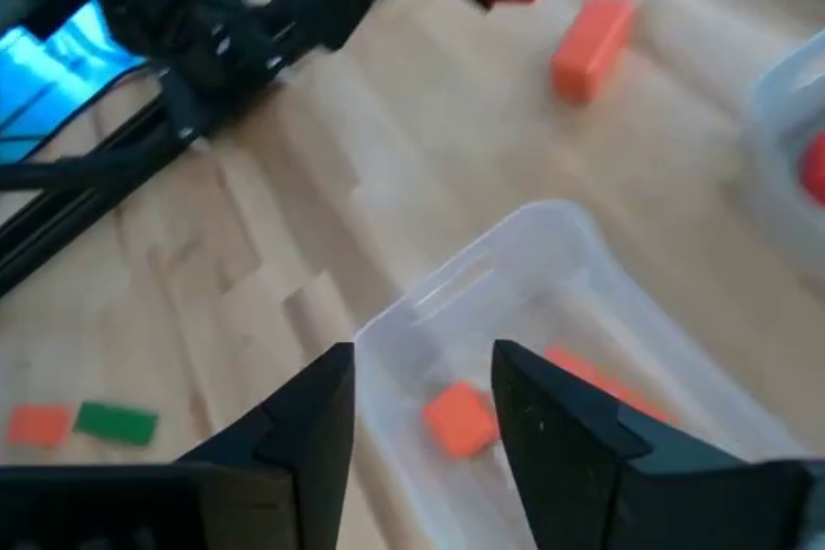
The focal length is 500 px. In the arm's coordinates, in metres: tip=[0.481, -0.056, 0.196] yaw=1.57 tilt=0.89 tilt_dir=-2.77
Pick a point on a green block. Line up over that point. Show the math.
Green block: at (116, 422)
Where the gripper would land: (552, 455)
Offset right in the image ~ -0.326 m
Offset up in the image ~ 0.035 m
Image right, in the arm's axes = (cos(yaw), sin(yaw)) = (cos(1.57), sin(1.57)) = (0.001, 1.000)
Image up, in the arm's axes = (-sin(yaw), cos(yaw)) = (-1.000, 0.001)
Move = offset right * image right + offset up * image up = -0.326 * (0.001, 1.000) + 0.035 * (-1.000, 0.001) = (-0.035, -0.326) m
Goal = tip + move = (0.481, -0.056) + (-0.035, -0.326) = (0.446, -0.382) m
Distance to move = sqrt((-0.035)**2 + (-0.326)**2) = 0.328 m
Lined up already (within 0.02 m)? 0.328 >= 0.02, so no
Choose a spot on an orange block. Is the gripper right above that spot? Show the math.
Orange block: at (598, 35)
Where the gripper would land: (552, 455)
Offset right in the image ~ 0.072 m
Offset up in the image ~ 0.257 m
Image right, in the arm's axes = (cos(yaw), sin(yaw)) = (cos(1.57), sin(1.57)) = (0.001, 1.000)
Image up, in the arm's axes = (-sin(yaw), cos(yaw)) = (-1.000, 0.001)
Move = offset right * image right + offset up * image up = 0.072 * (0.001, 1.000) + 0.257 * (-1.000, 0.001) = (-0.257, 0.072) m
Goal = tip + move = (0.481, -0.056) + (-0.257, 0.072) = (0.224, 0.016) m
Distance to move = sqrt((-0.257)**2 + 0.072**2) = 0.267 m
Lined up (within 0.02 m)? 0.267 >= 0.02, so no
